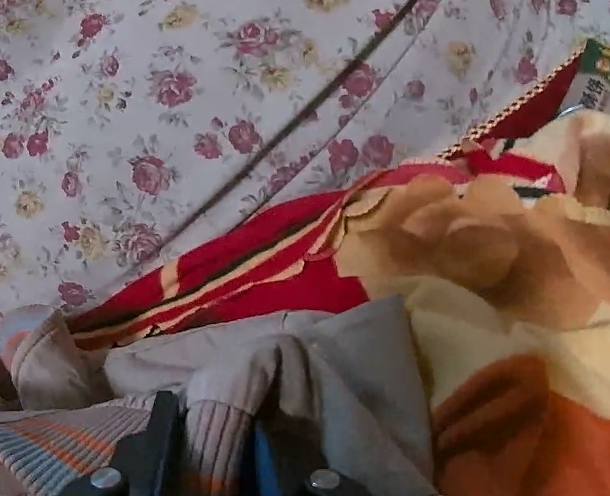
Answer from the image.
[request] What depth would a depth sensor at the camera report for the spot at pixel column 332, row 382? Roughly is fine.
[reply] 5 inches
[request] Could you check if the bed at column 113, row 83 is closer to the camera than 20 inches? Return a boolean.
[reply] True
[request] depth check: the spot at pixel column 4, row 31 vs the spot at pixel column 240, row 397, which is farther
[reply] The spot at pixel column 4, row 31
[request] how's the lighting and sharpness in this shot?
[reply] fairly dim and a bit soft
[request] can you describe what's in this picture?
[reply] a grey garment with ribbed, striped trim lies next to a red, yellow and orange blanket on a floral sheet, with dark gripper fingers at the bottom edge.
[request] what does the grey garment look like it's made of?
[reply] soft fabric with ribbed knit trim
